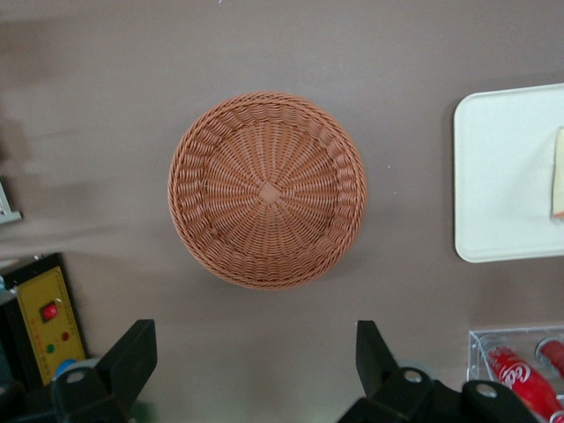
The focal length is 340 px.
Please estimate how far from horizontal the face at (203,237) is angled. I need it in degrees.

62 degrees.

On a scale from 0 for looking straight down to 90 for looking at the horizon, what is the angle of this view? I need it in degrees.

11 degrees.

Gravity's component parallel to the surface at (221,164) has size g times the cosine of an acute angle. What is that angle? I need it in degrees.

85 degrees.

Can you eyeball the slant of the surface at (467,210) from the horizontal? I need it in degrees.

1 degree.

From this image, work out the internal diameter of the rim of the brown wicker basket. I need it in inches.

10.8 inches.

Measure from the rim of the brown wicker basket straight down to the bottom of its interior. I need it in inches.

2.0 inches.

